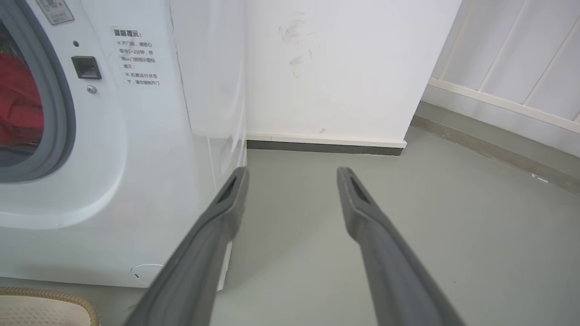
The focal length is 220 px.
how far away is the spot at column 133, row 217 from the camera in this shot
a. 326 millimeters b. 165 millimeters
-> a
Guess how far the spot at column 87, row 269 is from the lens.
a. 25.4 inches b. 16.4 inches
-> b
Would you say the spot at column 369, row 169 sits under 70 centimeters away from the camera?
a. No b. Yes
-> a
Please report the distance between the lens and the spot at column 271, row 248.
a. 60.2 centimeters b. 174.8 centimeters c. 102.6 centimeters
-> a
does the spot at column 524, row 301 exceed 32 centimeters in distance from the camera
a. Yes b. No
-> a
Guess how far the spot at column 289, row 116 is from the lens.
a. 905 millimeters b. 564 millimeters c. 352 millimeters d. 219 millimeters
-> a
